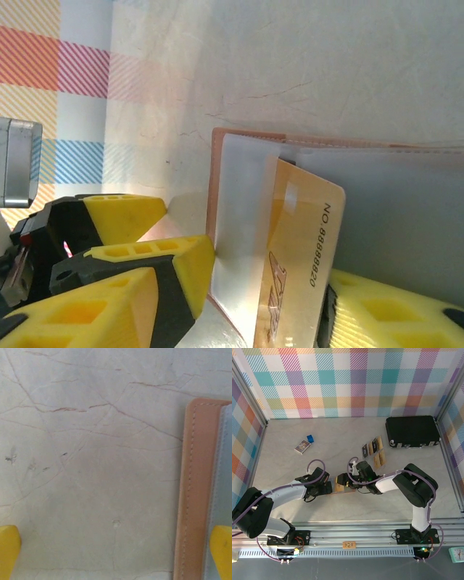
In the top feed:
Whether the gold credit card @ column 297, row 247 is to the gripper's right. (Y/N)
Y
